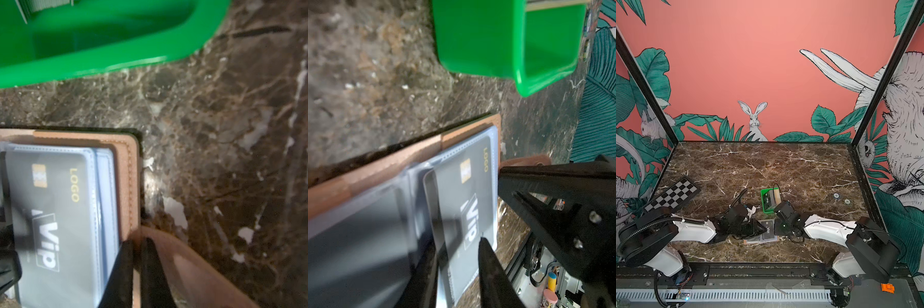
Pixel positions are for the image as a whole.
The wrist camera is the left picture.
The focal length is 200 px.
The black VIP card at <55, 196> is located 4 cm from the end effector's fingertips.
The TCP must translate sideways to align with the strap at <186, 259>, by 2 cm right.
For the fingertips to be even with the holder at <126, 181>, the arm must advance 1 cm.
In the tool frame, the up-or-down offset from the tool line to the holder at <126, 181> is 3 cm up.
